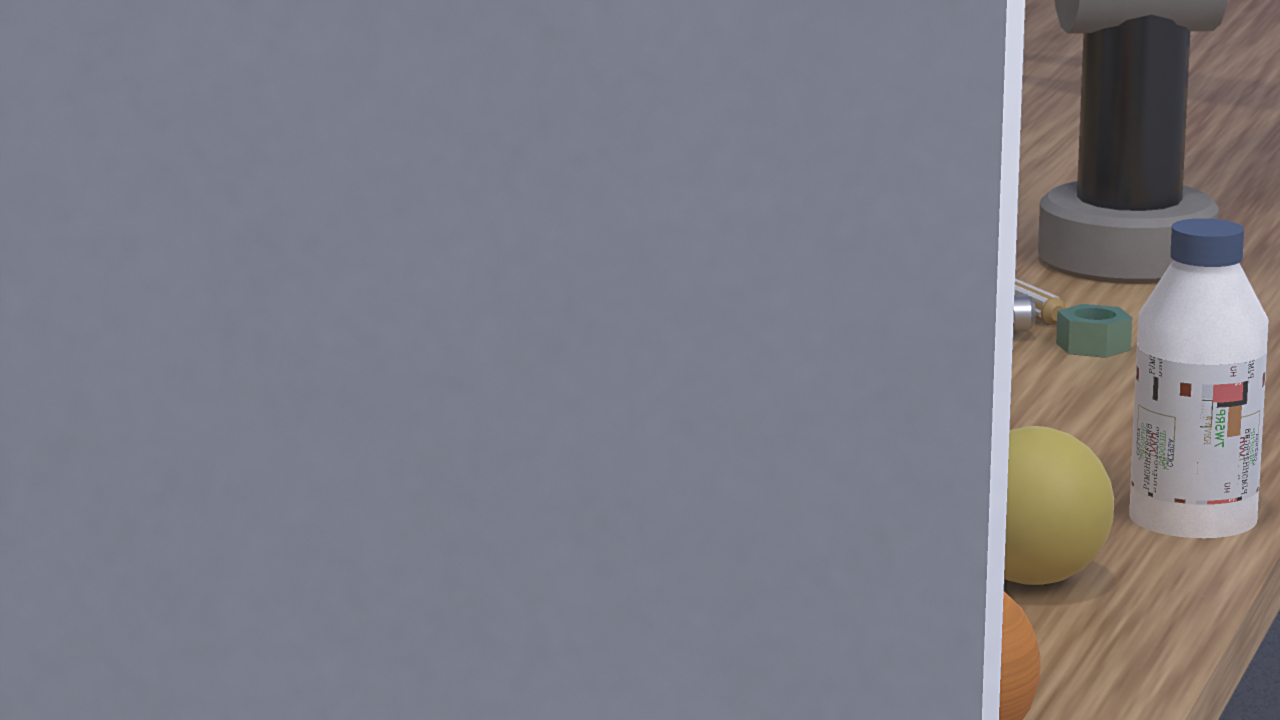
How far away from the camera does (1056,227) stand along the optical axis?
2.02 m

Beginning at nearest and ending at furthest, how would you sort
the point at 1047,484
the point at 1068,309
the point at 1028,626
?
the point at 1028,626 < the point at 1047,484 < the point at 1068,309

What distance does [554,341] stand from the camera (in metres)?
1.09

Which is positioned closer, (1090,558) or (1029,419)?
(1090,558)

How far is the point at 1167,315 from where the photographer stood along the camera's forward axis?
63.38 inches

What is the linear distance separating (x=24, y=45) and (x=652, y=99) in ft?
0.63

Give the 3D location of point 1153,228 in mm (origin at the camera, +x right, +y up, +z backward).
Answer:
(264, 68, -1993)

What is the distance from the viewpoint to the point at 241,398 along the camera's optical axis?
112.7cm

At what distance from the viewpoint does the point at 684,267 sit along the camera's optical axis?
106.9 cm

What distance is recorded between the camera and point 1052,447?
60.89 inches

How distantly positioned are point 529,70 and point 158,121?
11.6cm

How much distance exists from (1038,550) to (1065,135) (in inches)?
32.02

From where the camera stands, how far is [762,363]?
3.507 feet

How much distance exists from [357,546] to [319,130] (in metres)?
0.12

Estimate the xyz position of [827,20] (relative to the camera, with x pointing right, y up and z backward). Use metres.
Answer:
(0.050, 0.091, -1.035)

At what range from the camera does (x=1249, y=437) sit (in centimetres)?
162.2

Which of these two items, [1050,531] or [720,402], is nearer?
[720,402]
